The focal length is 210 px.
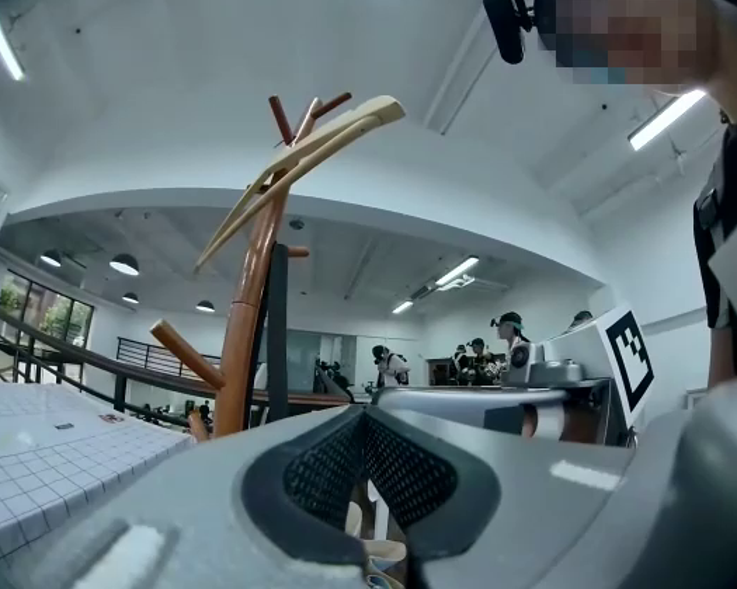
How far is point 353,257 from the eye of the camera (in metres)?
4.496

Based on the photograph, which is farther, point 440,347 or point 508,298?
point 440,347

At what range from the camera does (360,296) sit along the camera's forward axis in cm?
595.3

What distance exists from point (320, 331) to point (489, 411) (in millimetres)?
5691

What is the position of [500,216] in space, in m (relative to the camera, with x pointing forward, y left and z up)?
(1.705, -1.192, 0.709)

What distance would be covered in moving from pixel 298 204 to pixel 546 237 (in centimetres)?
238.4

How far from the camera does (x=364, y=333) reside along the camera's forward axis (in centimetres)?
583.9

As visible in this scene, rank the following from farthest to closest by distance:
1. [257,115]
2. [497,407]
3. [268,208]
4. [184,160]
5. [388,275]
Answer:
[388,275]
[257,115]
[184,160]
[268,208]
[497,407]

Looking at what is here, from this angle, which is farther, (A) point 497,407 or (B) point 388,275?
(B) point 388,275

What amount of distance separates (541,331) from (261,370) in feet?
20.360

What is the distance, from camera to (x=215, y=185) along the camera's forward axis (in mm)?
1134

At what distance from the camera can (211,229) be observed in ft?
11.830

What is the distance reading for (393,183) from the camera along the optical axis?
4.938ft

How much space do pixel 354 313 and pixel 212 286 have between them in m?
4.277

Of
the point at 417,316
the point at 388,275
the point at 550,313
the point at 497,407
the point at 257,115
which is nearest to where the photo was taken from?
the point at 497,407

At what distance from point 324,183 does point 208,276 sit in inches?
233.89

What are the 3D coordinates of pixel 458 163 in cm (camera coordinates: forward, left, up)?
(182.4, -88.3, 128.6)

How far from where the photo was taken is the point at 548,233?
187.5cm

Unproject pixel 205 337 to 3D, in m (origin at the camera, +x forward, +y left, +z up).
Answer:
(5.019, 4.624, -1.191)

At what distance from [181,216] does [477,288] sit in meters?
6.322

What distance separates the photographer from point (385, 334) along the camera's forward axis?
19.697 feet

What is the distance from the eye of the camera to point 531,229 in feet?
5.883

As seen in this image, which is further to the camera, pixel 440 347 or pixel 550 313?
pixel 440 347
